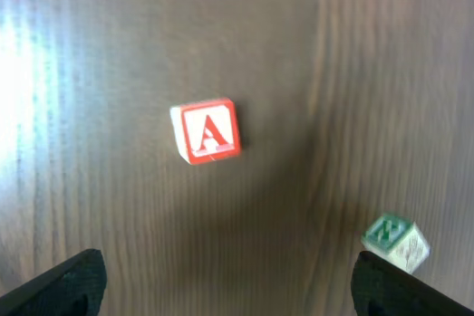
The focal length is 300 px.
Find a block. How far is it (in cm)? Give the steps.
Location: (204, 121)
Opposite edges: (201, 101), (210, 161)
Span in pixels = sqrt((210 - 201)^2 + (161 - 101)^2) = 61 px
Real span: about 3.2 cm
Depth = focal length * real span / span in pixels = 300 * 3.2 / 61 = 15.7 cm
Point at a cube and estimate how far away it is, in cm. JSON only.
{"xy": [393, 239], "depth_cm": 22.0}
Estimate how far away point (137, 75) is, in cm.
17.0
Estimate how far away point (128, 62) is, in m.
0.168
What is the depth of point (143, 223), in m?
0.186
